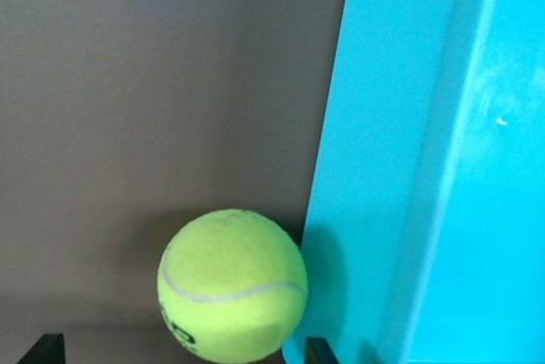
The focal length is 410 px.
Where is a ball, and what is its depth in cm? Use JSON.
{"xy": [234, 285], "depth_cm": 15.7}
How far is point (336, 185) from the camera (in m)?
0.189
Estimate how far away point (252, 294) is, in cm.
15.8
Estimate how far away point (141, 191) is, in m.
0.200
